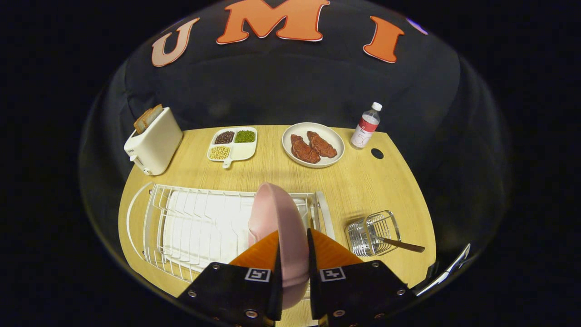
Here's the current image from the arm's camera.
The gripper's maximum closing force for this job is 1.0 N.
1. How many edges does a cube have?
Twelve edges
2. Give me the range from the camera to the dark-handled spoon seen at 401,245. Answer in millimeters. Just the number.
160
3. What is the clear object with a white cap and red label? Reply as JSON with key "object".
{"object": "bottle"}
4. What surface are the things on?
They are on a light wooden table.
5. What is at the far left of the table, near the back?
It is a white toaster with bread in it.
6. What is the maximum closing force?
The maximum closing force is 1.0 N.
